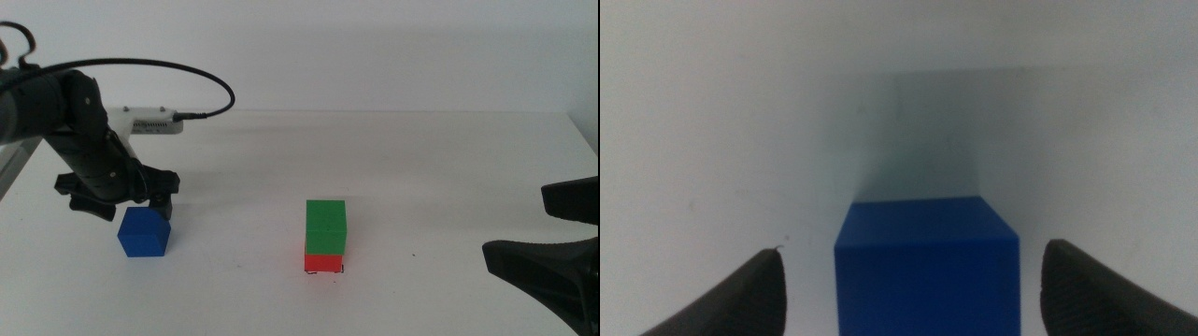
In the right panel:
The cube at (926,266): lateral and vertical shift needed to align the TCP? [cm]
right: 0.4 and up: 0.5
